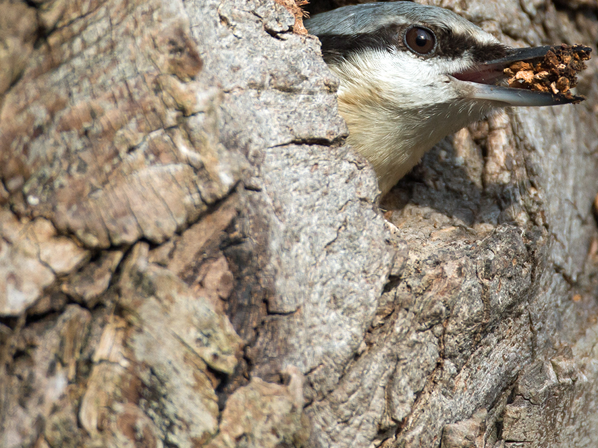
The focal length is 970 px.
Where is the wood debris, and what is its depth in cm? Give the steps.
Pixel: (551, 71)
Edges: (506, 81), (586, 65)
Span in the image = √((586 − 506)² + (81 − 65)²) = 82 px
True span ≈ 1.4 cm
Distance from the camera = focal length × true span / span in the image = 970 × 1.4 / 82 = 16.6 cm
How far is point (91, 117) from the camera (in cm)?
12.7
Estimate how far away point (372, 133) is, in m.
0.179
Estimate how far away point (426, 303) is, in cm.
15.0
